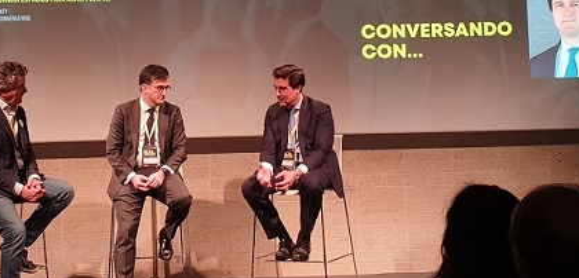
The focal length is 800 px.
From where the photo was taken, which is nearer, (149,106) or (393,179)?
(149,106)

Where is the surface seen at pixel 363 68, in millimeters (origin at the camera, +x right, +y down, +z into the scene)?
(476, -462, 5277)

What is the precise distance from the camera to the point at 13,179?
3927 mm

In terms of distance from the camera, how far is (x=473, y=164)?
18.8 ft

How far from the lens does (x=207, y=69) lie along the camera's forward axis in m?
5.12

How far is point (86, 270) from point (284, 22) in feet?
6.98

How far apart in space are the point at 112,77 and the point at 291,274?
1809 mm

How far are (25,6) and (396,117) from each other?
8.22 ft

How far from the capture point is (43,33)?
5.00 metres

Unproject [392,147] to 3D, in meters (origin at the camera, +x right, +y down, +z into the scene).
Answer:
(0.71, 0.06, 5.65)

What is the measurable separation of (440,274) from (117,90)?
3.79m

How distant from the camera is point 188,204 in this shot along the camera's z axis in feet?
14.4

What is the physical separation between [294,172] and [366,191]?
1364mm

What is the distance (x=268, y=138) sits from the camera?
467 cm

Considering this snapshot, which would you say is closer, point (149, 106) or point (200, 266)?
point (149, 106)

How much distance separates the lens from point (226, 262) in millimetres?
5422

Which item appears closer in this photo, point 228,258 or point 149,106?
point 149,106

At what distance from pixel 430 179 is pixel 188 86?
1.85 m

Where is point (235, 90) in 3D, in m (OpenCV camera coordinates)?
(-0.35, -0.32, 5.13)

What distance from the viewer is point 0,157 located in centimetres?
397

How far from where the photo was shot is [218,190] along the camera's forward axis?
5.44 meters
